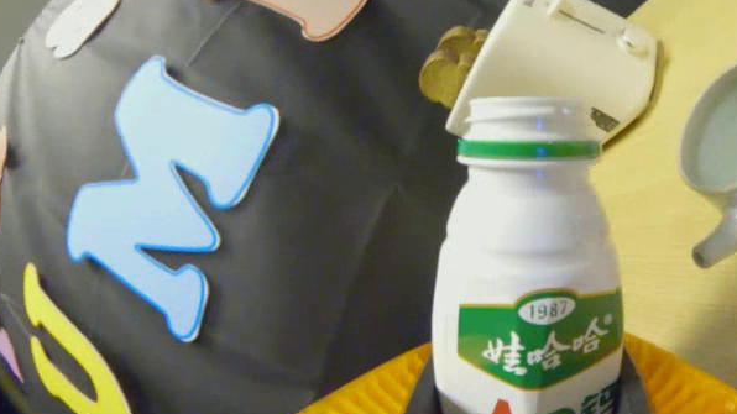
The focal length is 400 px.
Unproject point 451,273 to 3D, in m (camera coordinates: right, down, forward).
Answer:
(0.020, 0.019, 0.096)

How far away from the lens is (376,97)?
534 millimetres

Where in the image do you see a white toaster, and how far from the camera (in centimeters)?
(557, 52), 26.8 centimeters

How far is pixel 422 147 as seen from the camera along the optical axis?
51.7cm

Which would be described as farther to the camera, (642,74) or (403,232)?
(403,232)

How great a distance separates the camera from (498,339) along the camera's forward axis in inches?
3.41

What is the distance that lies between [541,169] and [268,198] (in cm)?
45.8

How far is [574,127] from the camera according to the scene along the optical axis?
8.1cm

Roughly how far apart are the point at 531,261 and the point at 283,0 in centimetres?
66.3

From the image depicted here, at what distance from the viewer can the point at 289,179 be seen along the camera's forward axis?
510 millimetres

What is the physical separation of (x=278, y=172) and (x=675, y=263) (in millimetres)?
456

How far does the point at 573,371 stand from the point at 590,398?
1.8cm

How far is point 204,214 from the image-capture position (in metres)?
0.503

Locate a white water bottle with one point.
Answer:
(529, 302)

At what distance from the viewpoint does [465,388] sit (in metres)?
0.097

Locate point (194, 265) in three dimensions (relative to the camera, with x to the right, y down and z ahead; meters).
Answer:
(-0.241, 0.089, 0.495)

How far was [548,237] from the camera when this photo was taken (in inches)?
3.19

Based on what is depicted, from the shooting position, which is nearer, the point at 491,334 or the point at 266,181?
the point at 491,334

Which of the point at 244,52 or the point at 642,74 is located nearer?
the point at 642,74
